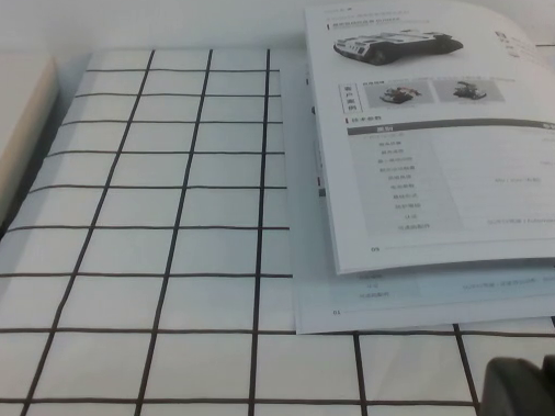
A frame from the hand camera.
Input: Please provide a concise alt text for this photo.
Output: An open printed booklet with a picture of a vehicle-like machine lies on a white surface with a black grid pattern.
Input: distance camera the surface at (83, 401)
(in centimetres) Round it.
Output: Roughly 29 centimeters from the viewpoint.
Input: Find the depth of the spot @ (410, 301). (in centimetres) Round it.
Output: I'd estimate 34 centimeters.
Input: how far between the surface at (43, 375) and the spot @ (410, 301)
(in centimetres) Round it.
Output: About 18 centimeters apart.
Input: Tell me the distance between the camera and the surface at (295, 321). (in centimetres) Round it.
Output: Its depth is about 33 centimeters.
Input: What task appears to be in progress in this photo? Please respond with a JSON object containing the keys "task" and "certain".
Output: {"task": "possibly viewing or handling a printed booklet on a table", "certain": false}
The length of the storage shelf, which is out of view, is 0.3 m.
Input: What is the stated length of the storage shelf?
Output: 0.3 m
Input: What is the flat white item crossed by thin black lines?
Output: It is a surface covering, apparently a cloth, with a black grid pattern.
